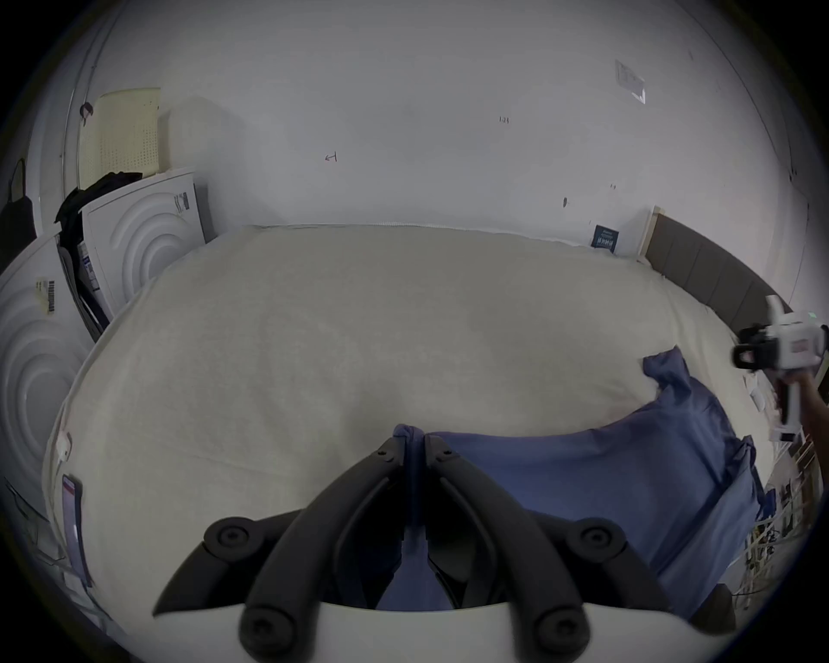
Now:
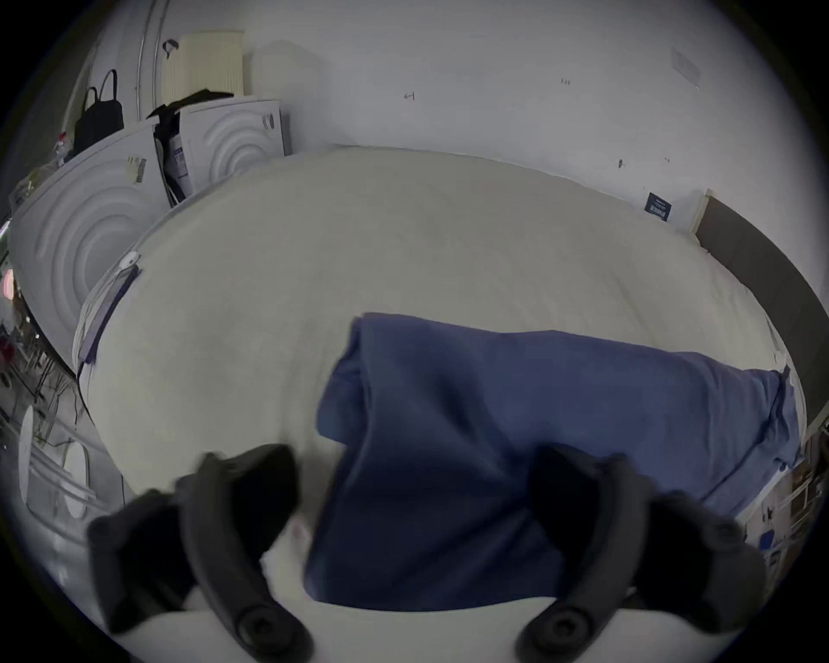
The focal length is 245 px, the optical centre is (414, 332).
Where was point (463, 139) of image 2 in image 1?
[394, 203]
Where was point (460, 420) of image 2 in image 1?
moved
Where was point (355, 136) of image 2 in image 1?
[277, 210]
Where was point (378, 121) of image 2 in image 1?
[300, 191]
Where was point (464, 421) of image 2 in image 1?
moved
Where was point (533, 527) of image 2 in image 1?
on the gripper
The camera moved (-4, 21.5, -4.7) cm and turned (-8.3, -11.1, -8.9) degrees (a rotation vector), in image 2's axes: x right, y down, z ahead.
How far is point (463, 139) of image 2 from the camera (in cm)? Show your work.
In image 1: (394, 203)
Lens distortion: too large to triangulate
Estimated depth ≈ 82.6 cm
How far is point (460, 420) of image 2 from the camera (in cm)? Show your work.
In image 1: it moved, so can't triangulate
Estimated depth ≈ 9.2 cm
